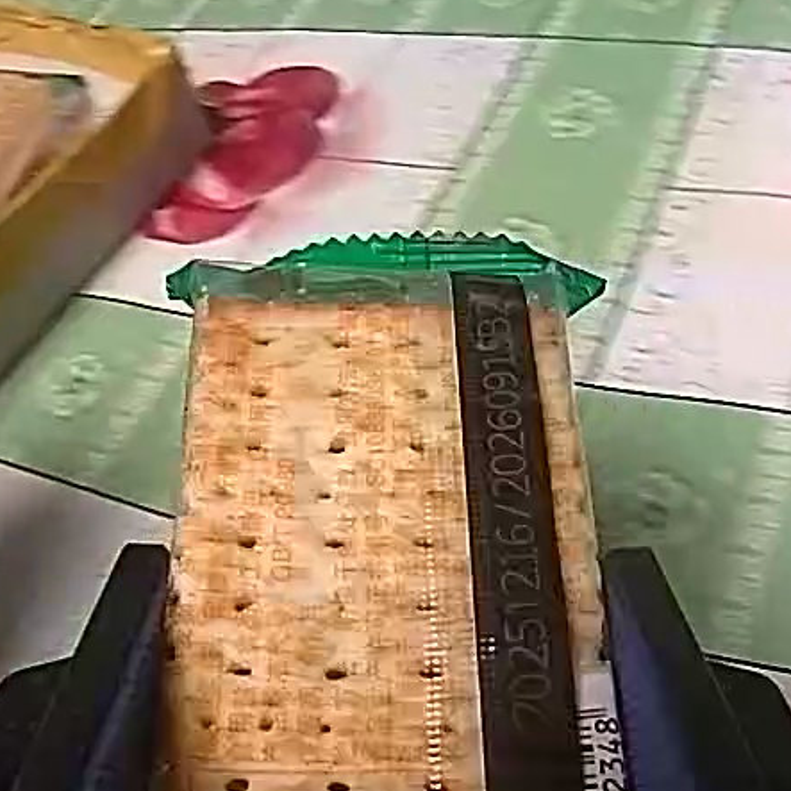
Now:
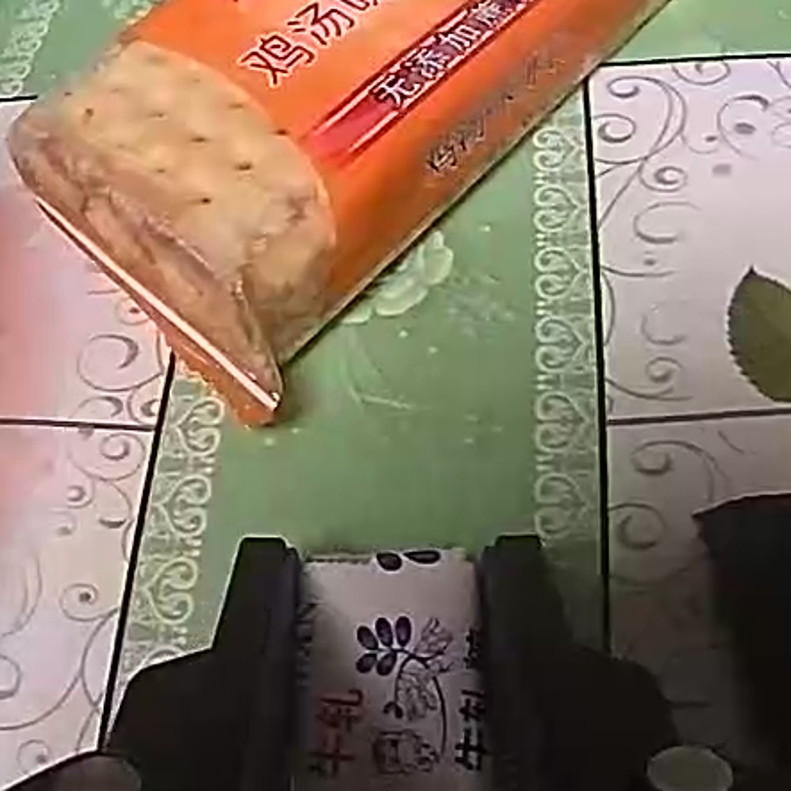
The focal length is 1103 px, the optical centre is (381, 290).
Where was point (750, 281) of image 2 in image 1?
out of view
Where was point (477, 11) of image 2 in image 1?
out of view
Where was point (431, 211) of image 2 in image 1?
out of view
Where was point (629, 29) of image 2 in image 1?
out of view
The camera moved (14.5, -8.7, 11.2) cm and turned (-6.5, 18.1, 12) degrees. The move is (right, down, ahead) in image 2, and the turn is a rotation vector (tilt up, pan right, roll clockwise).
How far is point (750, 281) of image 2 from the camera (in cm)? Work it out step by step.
Same point in image 1: out of view, so can't triangulate
Depth ≈ 15.0 cm
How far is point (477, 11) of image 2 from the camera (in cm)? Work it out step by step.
Same point in image 1: out of view, so can't triangulate
Depth ≈ 16.2 cm
